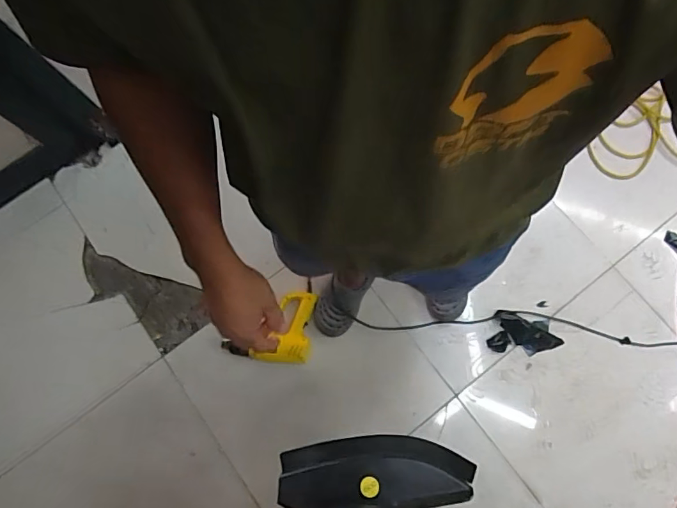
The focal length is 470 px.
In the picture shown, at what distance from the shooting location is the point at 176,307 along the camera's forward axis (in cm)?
146.2

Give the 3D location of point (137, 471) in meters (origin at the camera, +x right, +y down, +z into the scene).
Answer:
(-0.536, 0.584, 1.315)

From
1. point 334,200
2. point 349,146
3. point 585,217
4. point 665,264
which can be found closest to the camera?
point 349,146

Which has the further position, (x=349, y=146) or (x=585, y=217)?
(x=585, y=217)

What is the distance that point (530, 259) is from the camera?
134.5 centimetres

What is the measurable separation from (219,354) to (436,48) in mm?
1263

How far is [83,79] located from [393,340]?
116.4 cm

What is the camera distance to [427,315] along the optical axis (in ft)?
4.461

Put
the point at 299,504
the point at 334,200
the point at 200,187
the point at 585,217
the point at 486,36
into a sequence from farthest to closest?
the point at 585,217
the point at 299,504
the point at 200,187
the point at 334,200
the point at 486,36

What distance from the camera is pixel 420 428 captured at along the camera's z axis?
1.284 metres

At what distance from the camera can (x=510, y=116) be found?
29.2 centimetres

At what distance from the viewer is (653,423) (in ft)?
3.983

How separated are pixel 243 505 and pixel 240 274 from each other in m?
0.986

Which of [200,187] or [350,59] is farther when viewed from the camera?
[200,187]

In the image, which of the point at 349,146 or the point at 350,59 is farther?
the point at 349,146

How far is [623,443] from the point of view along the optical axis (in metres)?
1.210

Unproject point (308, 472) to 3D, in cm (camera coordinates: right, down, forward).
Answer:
(-4.0, 29.8, 64.9)

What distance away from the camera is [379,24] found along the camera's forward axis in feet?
0.784

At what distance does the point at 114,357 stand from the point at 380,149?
131.9cm

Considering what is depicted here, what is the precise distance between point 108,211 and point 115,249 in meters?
0.130

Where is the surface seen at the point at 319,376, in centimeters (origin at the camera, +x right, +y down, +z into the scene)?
(-5.3, 36.0, 139.7)

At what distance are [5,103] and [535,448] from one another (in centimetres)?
179.2

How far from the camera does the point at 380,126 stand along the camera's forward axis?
1.016ft
